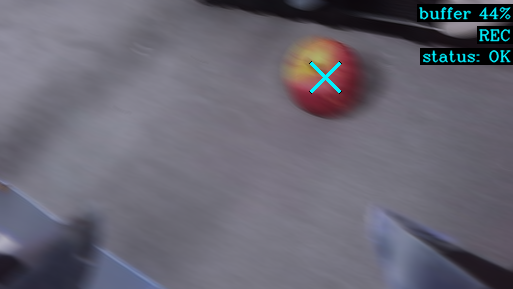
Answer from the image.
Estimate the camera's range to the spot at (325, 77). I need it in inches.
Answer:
That's 14.1 inches.
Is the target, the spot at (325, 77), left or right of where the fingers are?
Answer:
Easy: right.
